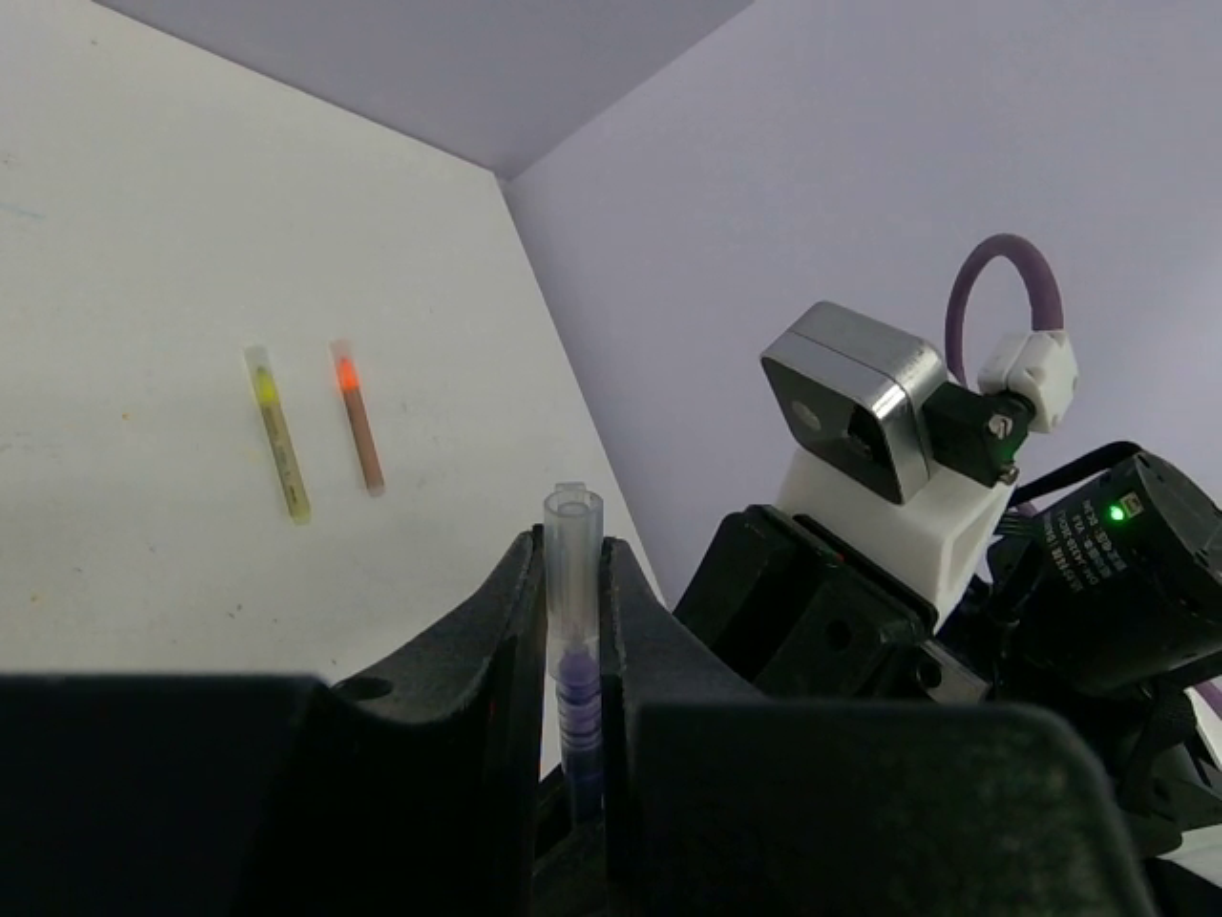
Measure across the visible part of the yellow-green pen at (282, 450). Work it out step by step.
True size: about 12.4 cm
Edges: (253, 346), (302, 523)
Size in the image = sqrt((302 - 253)^2 + (523 - 346)^2) = 184 px
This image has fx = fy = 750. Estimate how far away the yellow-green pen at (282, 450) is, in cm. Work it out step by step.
Depth = focal length * true size / size in the image = 750 * 12.4 / 184 = 50.5 cm
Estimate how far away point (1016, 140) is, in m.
0.671
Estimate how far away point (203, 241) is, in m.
0.489
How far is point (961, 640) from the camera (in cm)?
23.2
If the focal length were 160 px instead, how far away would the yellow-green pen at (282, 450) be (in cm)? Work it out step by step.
Depth = focal length * true size / size in the image = 160 * 12.4 / 184 = 10.8 cm
